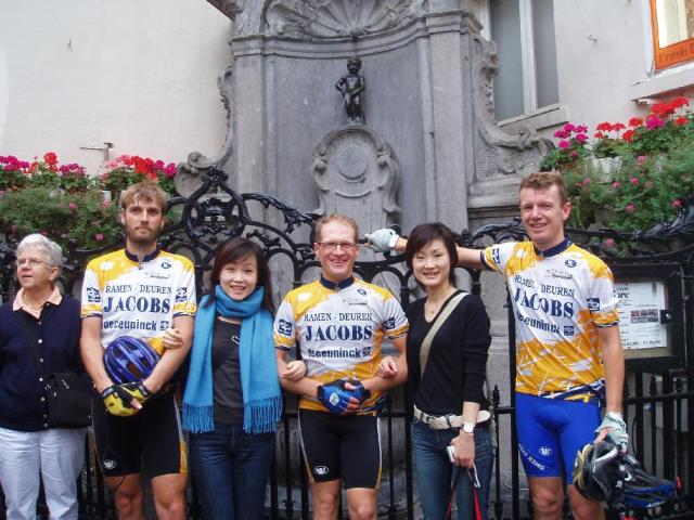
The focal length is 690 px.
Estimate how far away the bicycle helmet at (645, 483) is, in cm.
256.8
